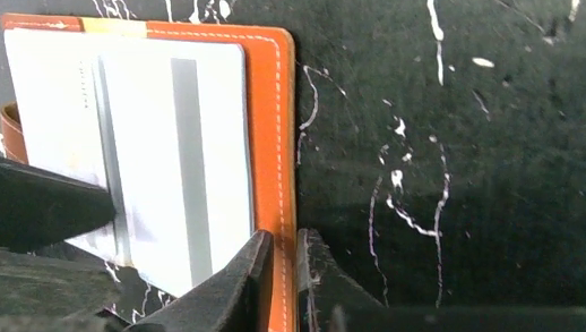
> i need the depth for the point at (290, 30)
0.137 metres
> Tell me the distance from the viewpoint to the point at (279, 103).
0.140 metres
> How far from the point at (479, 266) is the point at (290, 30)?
0.080 metres
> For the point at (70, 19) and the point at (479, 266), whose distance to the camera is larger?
the point at (70, 19)
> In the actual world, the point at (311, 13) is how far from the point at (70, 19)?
0.115 metres
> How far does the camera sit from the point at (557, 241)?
0.107 metres
